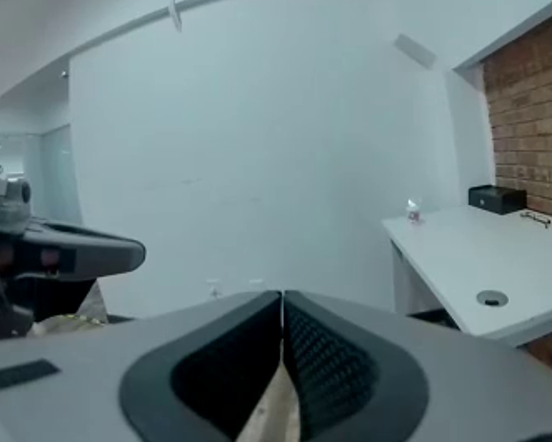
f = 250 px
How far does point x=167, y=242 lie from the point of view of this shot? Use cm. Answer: The depth is 157.2 cm.
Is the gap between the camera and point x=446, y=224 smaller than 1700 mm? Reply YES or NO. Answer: YES
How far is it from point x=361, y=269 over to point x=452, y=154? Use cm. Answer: Roughly 77.4 cm.
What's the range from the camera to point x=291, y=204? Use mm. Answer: Approximately 1357 mm.
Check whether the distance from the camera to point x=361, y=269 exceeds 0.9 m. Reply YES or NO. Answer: YES
